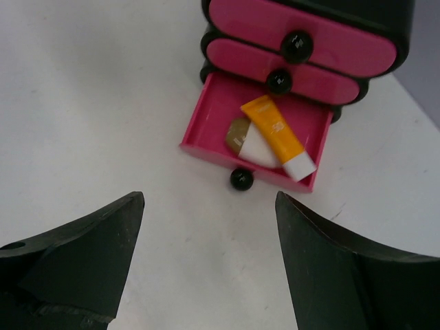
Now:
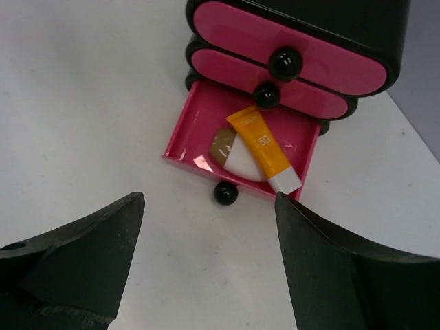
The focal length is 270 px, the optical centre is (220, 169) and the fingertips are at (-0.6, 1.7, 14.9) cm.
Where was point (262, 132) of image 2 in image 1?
[275, 119]
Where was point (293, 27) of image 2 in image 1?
[304, 9]
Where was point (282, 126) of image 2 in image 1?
[295, 116]
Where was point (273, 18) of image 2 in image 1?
[284, 2]
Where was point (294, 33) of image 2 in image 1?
[305, 16]
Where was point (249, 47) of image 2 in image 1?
[262, 34]
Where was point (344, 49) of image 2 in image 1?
[353, 29]
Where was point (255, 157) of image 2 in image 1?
[269, 144]
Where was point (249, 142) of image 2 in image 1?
[263, 129]
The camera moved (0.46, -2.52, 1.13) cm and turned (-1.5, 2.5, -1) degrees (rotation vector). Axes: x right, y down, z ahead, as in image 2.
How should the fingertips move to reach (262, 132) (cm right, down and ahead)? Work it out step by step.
Same point in image 1: (275, 119)
Lens distortion: small
Corrected for the turn = (275, 119) rotated by (1.5, -2.5, 1) degrees = (264, 113)
Parallax in y = 113 - 132 = -19 px
Pixels from centre = 113 - 169 = -56 px
Depth = (focal length * move down - pixels from centre * move ahead) / parallax = (270 * (-2.52) - (-56) * 1.13) / (-19) = (-680.4 - (-63.28)) / (-19) = -617.12 / (-19) = 32.5 cm
Right of the camera = (x - centre x) * depth / focal length = (262 - 220) * 32.5 / 270 = 5.1 cm
Down from the camera = (y - centre y) * depth / focal length = (132 - 169) * 32.5 / 270 = -4.5 cm
Offset = (right, down, depth) - fingertips = (5.1, -4.5, 32.5) - (-0.6, 1.7, 14.9) = (5.7, -6.2, 17.6) cm
Between the fingers? no
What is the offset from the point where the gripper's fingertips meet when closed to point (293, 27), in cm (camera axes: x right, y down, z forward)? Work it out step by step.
Same point in image 1: (304, 9)
Lens distortion: small
Corrected for the turn = (304, 9) rotated by (1.5, -2.5, 1) degrees = (295, 3)
Parallax in y = 3 - 27 = -24 px
Pixels from centre = 3 - 169 = -166 px
Depth = (focal length * move down - pixels from centre * move ahead) / parallax = (270 * (-2.52) - (-166) * 1.13) / (-24) = (-680.4 - (-187.58)) / (-24) = -492.82 / (-24) = 20.5 cm
Right of the camera ~ 5.7 cm
Down from the camera ~ -10.9 cm
Offset = (right, down, depth) - fingertips = (5.7, -10.9, 20.5) - (-0.6, 1.7, 14.9) = (6.3, -12.6, 5.6) cm
Between the fingers? no
